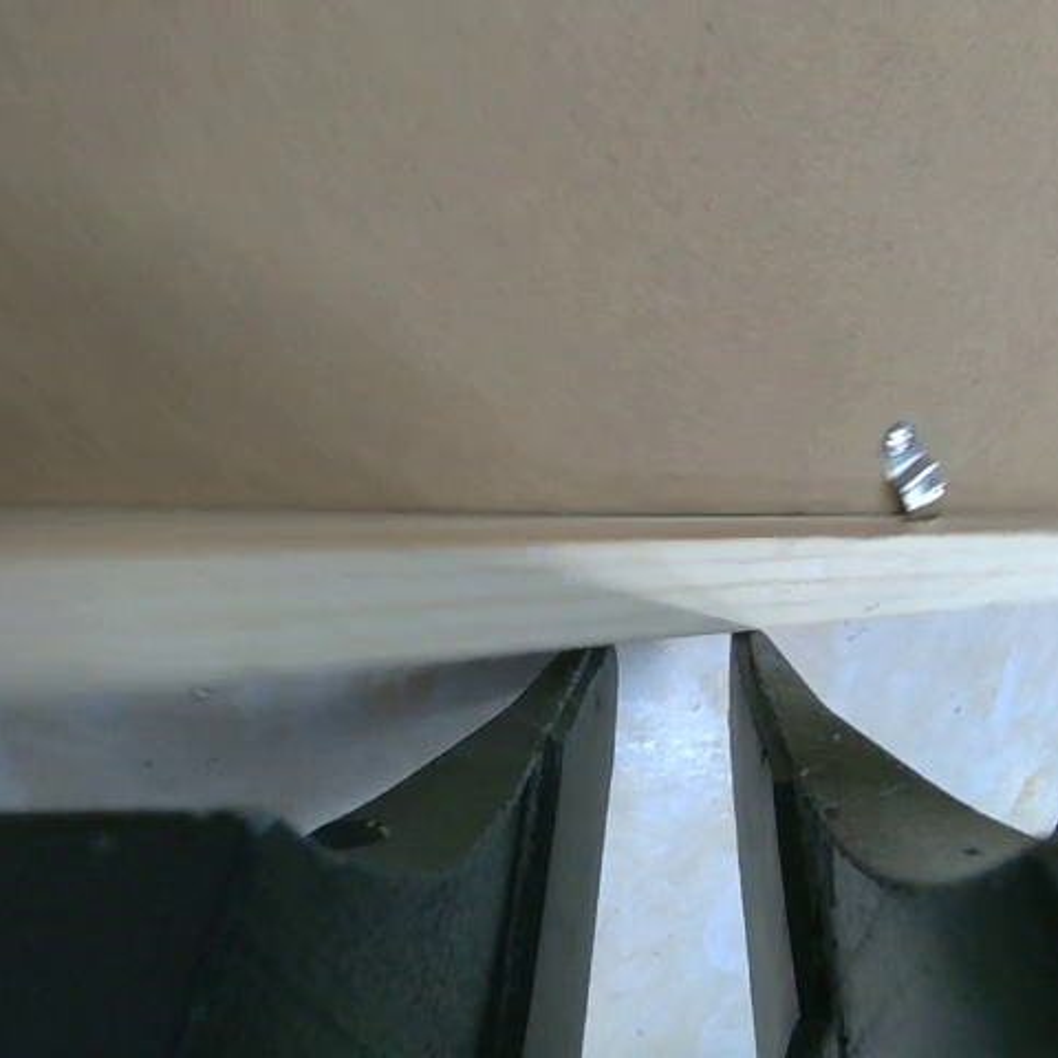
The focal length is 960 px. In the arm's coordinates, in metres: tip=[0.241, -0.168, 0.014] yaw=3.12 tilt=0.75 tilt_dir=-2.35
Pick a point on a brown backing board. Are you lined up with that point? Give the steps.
Brown backing board: pixel (283, 254)
Where the gripper would land, going straight down: (653, 642)
Error right in the image ≈ -0.048 m
Error up in the image ≈ 0.061 m
Image right, in the arm's axes = (cos(yaw), sin(yaw)) = (cos(3.12), sin(3.12)) = (-1.000, 0.022)
Image up, in the arm's axes = (-sin(yaw), cos(yaw)) = (-0.022, -1.000)
Move = error right * image right + error up * image up = -0.048 * (-1.000, 0.022) + 0.061 * (-0.022, -1.000) = (0.047, -0.062) m
Goal = tip + move = (0.241, -0.168) + (0.047, -0.062) = (0.288, -0.230) m
Length of the move = sqrt(0.047^2 + (-0.062)^2) = 0.078 m
Lined up (within 0.02 m)? 0.078 >= 0.02, so no
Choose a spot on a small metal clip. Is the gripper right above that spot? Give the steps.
Small metal clip: pixel (913, 472)
Where the gripper would land, going straight down: (653, 642)
Error right in the image ≈ 0.063 m
Error up in the image ≈ 0.016 m
Image right, in the arm's axes = (cos(yaw), sin(yaw)) = (cos(3.12), sin(3.12)) = (-1.000, 0.022)
Image up, in the arm's axes = (-sin(yaw), cos(yaw)) = (-0.022, -1.000)
Move = error right * image right + error up * image up = 0.063 * (-1.000, 0.022) + 0.016 * (-0.022, -1.000) = (-0.063, -0.015) m
Goal = tip + move = (0.241, -0.168) + (-0.063, -0.015) = (0.178, -0.183) m
Length of the move = sqrt((-0.063)^2 + (-0.015)^2) = 0.065 m
Lined up (within 0.02 m)? 0.065 >= 0.02, so no
